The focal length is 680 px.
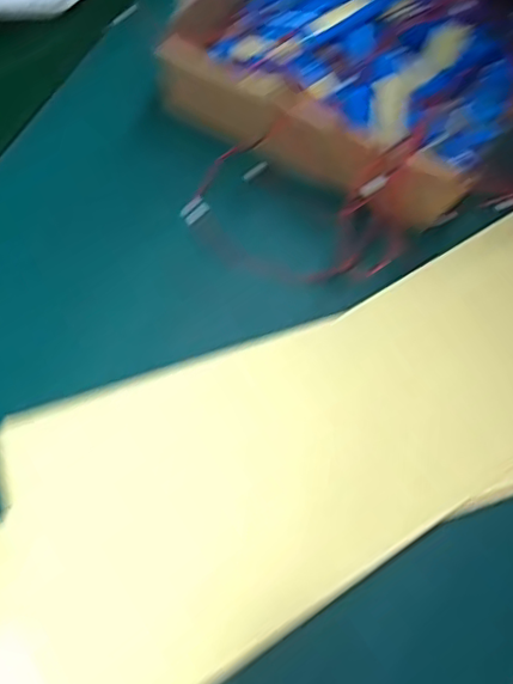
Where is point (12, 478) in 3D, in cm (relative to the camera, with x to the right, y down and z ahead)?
(-13.1, 7.1, 37.3)

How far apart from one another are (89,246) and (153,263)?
0.046m

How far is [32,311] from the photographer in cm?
45.0

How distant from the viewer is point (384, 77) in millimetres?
446

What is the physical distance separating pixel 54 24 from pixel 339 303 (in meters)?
0.331

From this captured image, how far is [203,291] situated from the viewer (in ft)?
1.460

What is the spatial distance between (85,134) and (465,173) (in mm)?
240

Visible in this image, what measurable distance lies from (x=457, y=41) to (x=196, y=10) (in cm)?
17.9

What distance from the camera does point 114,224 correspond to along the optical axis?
44.6 centimetres

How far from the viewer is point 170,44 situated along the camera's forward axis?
0.393 metres

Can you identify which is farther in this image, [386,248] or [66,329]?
[66,329]

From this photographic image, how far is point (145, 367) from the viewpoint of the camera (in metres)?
0.454

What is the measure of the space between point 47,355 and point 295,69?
0.255 meters

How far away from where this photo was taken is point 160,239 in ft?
1.460

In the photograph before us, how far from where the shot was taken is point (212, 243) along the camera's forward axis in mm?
440

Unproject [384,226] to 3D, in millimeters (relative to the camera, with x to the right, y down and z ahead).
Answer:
(71, -66, 393)

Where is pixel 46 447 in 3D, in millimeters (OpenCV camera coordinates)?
(-115, 56, 379)

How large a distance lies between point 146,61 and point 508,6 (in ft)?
0.742

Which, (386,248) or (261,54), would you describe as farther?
(261,54)

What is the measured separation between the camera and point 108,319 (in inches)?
17.89
